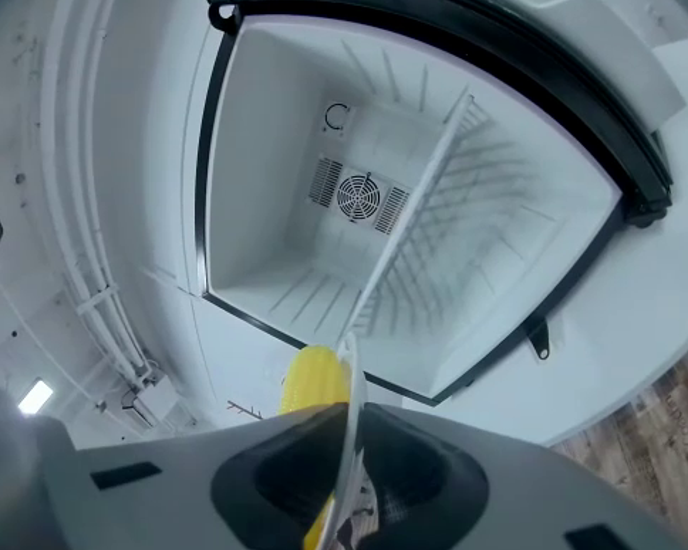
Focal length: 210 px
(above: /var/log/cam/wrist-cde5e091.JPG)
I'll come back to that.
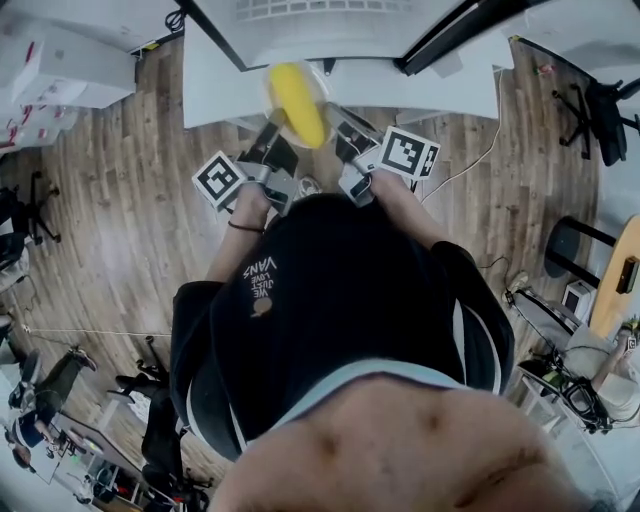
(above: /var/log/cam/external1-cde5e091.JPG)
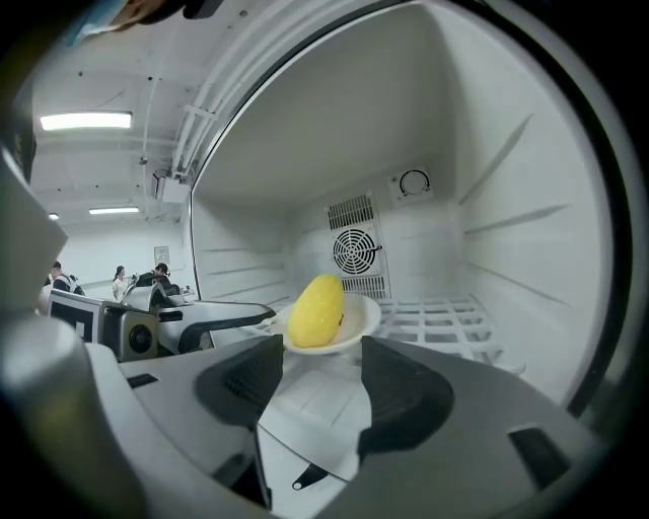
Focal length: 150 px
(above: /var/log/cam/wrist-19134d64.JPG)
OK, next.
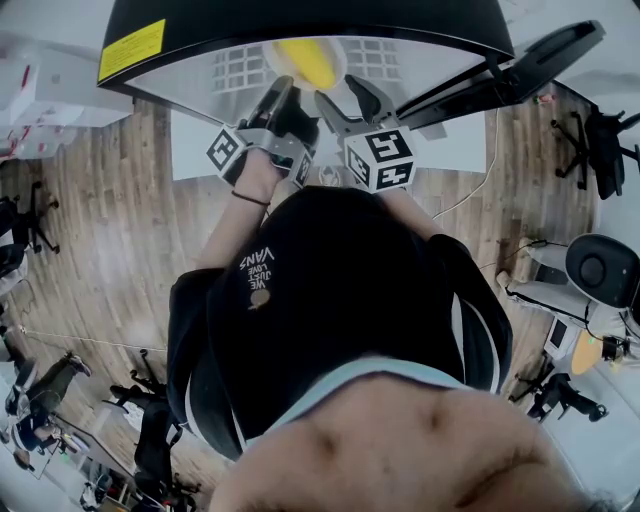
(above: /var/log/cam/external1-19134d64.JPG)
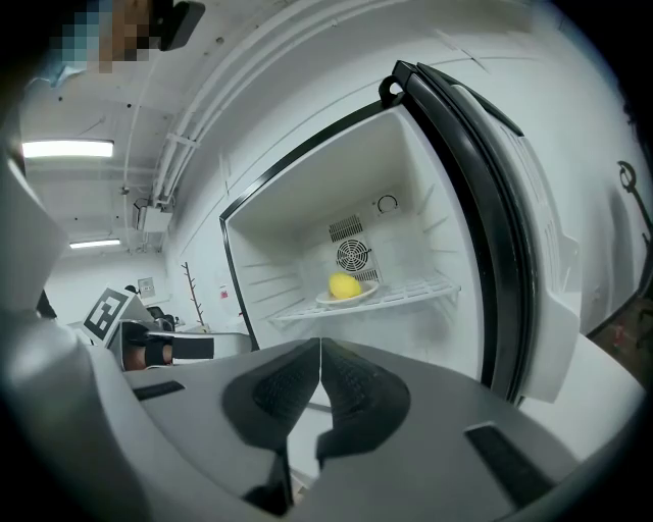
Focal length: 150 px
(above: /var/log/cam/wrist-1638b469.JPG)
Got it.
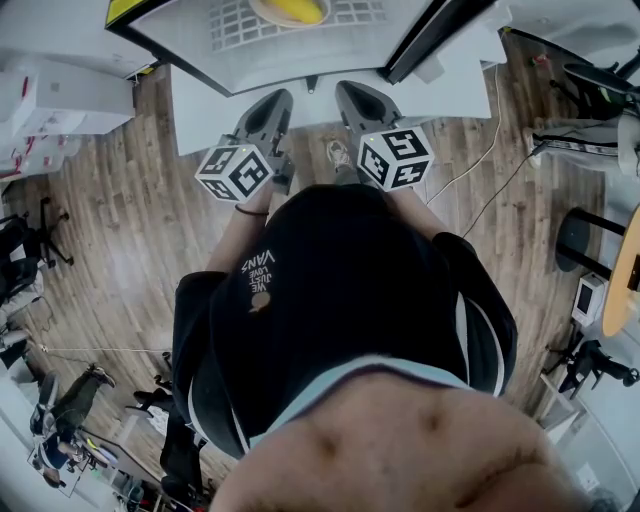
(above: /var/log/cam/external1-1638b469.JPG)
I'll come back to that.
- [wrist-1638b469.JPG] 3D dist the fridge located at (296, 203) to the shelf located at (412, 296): 0.28 meters
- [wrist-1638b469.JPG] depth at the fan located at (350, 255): 0.38 meters
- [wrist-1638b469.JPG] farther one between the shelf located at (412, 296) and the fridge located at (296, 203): the fridge
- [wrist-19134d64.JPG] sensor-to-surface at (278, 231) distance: 0.36 meters
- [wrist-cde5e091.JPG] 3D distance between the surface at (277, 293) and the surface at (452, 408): 0.37 meters
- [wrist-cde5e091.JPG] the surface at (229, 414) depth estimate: 2.65 meters
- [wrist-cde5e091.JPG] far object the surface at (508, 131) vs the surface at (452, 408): the surface at (452, 408)
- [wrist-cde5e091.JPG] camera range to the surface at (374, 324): 0.40 meters
